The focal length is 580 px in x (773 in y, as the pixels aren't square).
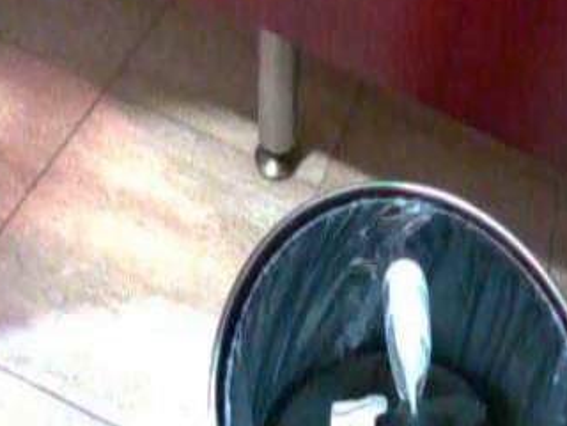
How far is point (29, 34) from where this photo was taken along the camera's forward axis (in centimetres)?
86.0

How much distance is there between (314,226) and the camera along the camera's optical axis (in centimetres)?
36.3

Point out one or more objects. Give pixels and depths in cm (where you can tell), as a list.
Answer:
- dark red cabinet (555, 0): 44.0 cm
- trash bin (277, 302)
- tiled floor (6, 249): 70.3 cm
- small white tube (403, 325)

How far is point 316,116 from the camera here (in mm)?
809

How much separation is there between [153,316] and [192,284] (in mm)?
50

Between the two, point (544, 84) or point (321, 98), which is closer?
point (544, 84)

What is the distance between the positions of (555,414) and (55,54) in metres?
0.738

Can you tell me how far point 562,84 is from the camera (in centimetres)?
47.5

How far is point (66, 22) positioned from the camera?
874 millimetres

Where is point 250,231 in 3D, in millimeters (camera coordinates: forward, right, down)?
(728, -38, 17)

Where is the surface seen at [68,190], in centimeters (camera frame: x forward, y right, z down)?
(74.2, -25.3, -1.9)

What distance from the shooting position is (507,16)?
18.29 inches

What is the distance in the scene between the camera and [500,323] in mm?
373

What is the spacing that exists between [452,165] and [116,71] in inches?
18.52

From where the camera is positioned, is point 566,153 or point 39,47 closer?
point 566,153

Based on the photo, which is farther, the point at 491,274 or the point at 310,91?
the point at 310,91

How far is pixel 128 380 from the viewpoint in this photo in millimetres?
636

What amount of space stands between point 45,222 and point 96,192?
0.061 meters
